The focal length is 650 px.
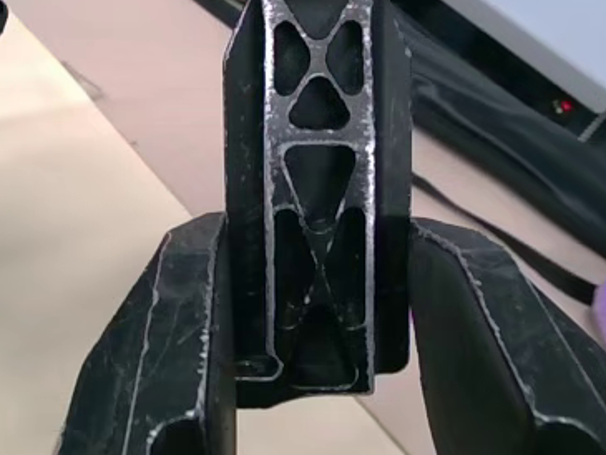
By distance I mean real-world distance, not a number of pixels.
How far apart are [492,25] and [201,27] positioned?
0.394m

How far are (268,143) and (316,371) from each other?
0.109 ft

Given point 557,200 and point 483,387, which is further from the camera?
point 557,200

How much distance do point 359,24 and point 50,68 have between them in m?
0.348

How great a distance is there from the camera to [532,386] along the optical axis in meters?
0.064

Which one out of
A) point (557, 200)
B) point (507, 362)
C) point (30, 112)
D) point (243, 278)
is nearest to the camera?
point (507, 362)

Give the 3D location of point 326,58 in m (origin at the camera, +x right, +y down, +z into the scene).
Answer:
(0.003, -0.024, 0.093)

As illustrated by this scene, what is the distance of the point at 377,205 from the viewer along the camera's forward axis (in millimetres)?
95

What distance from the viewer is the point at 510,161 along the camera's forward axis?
507 mm

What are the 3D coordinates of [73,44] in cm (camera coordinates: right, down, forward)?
(-15.2, -12.2, 41.8)

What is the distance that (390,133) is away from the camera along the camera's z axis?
9.5 cm

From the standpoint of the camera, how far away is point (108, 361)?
6.6 cm

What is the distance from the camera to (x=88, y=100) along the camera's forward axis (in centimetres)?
38.7

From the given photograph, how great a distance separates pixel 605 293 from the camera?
0.420 metres

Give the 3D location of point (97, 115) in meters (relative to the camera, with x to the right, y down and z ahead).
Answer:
(-0.123, -0.067, 0.382)

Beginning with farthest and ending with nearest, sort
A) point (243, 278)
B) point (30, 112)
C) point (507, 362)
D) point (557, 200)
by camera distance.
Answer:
point (557, 200)
point (30, 112)
point (243, 278)
point (507, 362)

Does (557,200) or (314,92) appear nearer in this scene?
(314,92)

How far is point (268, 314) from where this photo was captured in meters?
0.093

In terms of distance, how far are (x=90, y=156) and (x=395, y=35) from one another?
291mm

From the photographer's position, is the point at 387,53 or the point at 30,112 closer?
the point at 387,53

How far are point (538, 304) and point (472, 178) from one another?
0.450 metres

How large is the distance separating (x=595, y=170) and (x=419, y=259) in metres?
0.479

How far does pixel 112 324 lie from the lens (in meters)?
0.071
